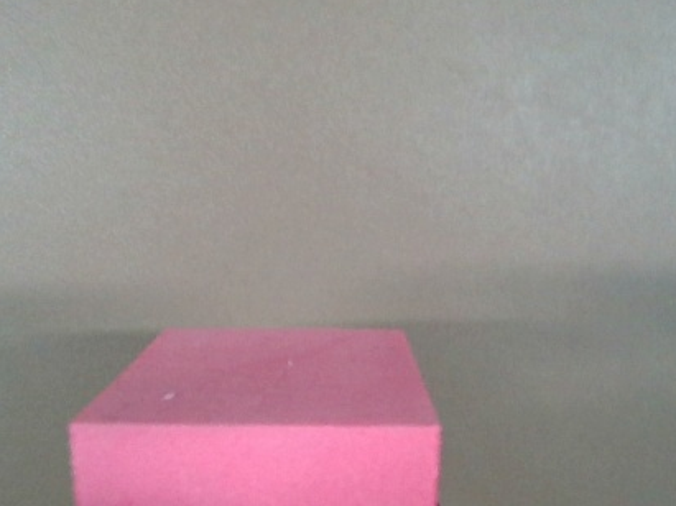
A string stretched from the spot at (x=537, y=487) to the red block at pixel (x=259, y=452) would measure 19.1cm.
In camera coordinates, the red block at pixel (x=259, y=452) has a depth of 10.0cm.
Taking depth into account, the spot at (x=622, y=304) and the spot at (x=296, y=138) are 14.2cm apart.
